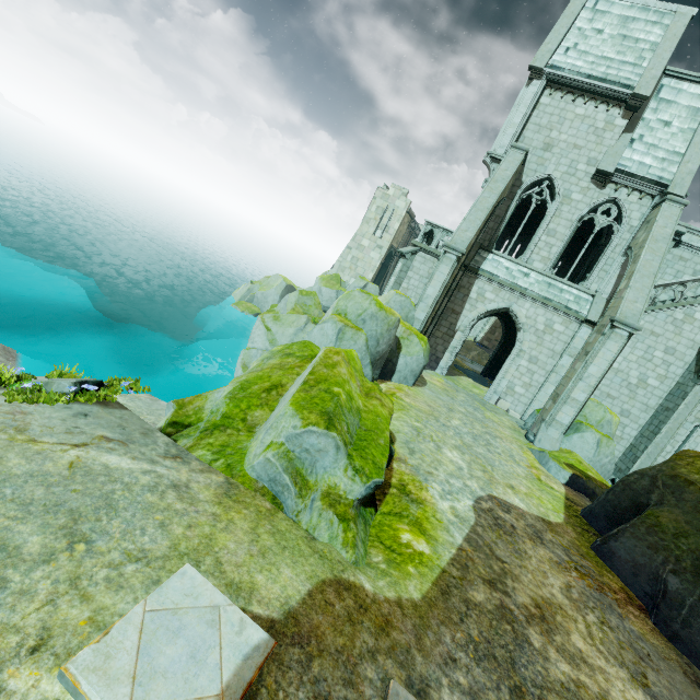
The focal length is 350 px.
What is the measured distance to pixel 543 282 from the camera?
1777cm

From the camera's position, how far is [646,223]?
1595cm

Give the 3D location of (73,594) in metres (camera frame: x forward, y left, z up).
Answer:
(2.61, 2.06, -1.82)

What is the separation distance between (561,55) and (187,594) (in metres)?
24.8

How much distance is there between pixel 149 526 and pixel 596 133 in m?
23.0

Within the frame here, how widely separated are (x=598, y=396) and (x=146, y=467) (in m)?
20.9

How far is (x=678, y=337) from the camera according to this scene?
55.7 ft

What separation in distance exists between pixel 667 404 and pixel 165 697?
2187 cm

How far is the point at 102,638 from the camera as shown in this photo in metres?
2.35

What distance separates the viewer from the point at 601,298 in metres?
17.0

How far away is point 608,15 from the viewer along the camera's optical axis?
1759cm

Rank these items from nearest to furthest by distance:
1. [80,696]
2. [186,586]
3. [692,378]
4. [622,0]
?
[80,696], [186,586], [692,378], [622,0]

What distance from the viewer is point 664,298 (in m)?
19.0

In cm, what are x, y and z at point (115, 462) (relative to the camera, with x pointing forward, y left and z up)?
(397, 266, -127)

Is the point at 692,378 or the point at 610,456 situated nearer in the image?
the point at 610,456

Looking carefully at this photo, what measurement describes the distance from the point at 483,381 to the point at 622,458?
10198 millimetres

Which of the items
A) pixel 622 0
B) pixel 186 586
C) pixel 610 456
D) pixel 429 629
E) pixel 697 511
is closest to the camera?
pixel 186 586

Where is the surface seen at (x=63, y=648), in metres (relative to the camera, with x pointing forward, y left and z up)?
(2.32, 1.89, -1.97)

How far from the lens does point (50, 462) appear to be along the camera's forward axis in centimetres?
361

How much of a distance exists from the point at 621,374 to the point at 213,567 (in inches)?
827

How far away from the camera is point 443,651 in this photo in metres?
3.78

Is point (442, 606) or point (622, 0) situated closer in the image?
point (442, 606)
